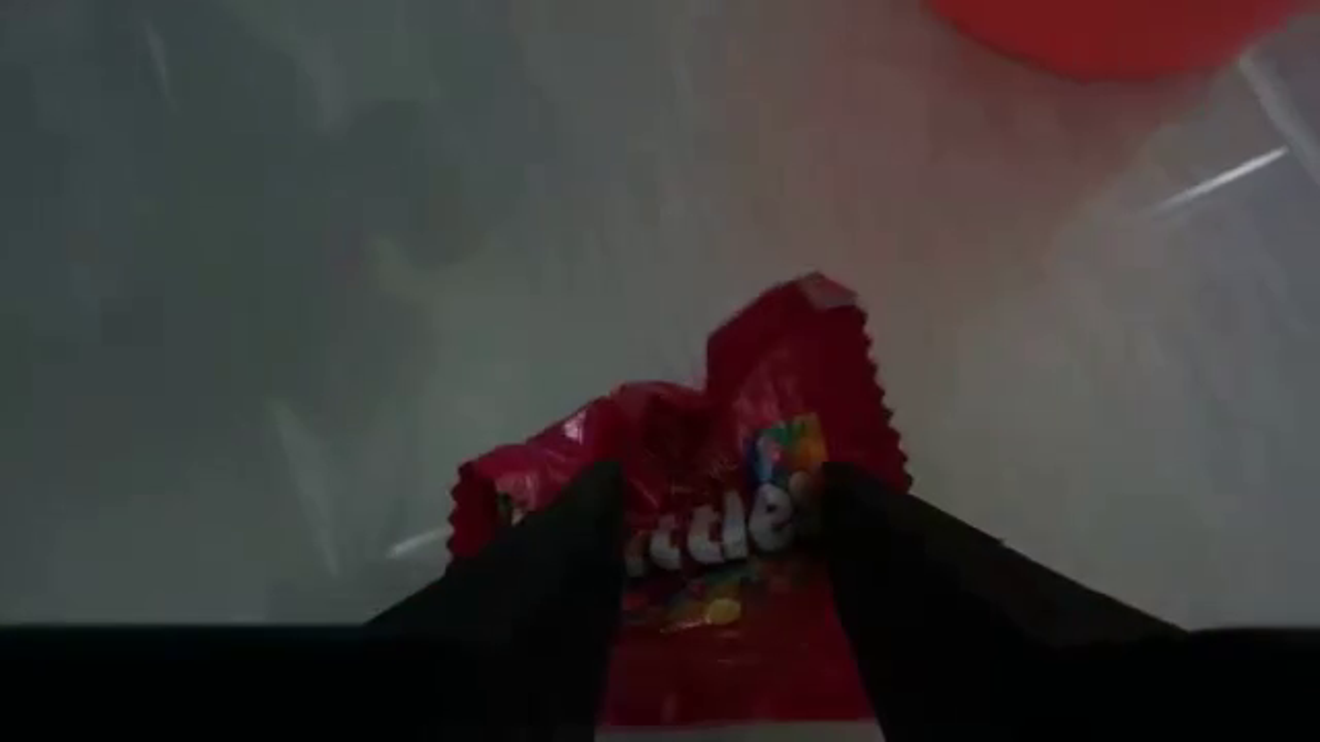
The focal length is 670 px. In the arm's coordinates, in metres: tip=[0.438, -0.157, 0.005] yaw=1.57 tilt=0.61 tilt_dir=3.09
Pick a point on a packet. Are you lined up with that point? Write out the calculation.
Packet: at (784, 372)
Going straight down, the gripper lands at: (732, 489)
Gap right in the picture: about 0.008 m
Gap up in the picture: about 0.018 m
Picture right, in the arm's axes = (cos(yaw), sin(yaw)) = (cos(1.57), sin(1.57)) = (0.001, 1.000)
Picture up, in the arm's axes = (-sin(yaw), cos(yaw)) = (-1.000, 0.001)
Move = gap right * picture right + gap up * picture up = 0.008 * (0.001, 1.000) + 0.018 * (-1.000, 0.001) = (-0.018, 0.008) m
Target = tip + move = (0.438, -0.157) + (-0.018, 0.008) = (0.420, -0.149) m
Length of the move = sqrt((-0.018)^2 + 0.008^2) = 0.01970 m
Lined up (within 0.02 m)? 0.01970 < 0.02, so yes
